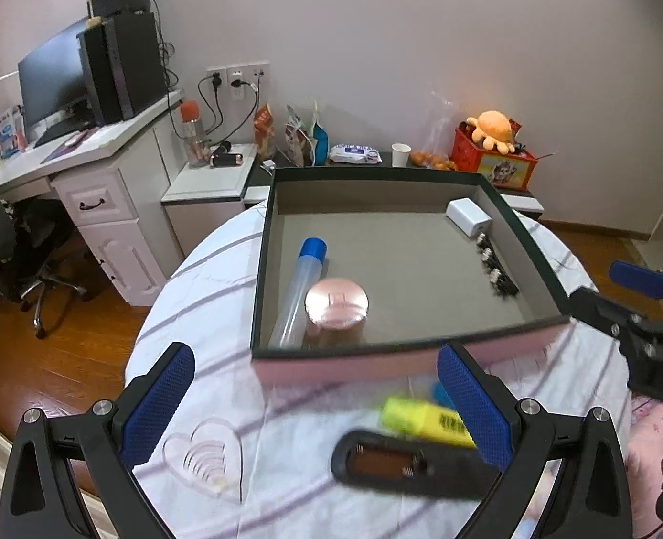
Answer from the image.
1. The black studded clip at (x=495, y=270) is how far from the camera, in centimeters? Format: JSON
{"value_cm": 28.6}
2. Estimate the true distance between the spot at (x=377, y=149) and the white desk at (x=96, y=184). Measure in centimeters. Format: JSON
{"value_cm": 105.3}
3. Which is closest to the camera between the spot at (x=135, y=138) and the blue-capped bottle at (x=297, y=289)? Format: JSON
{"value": "blue-capped bottle at (x=297, y=289)"}
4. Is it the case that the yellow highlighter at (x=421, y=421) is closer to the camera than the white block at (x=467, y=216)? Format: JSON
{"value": true}
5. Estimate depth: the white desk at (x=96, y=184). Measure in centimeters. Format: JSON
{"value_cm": 61.7}
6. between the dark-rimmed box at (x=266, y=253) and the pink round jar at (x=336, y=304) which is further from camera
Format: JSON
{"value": "dark-rimmed box"}
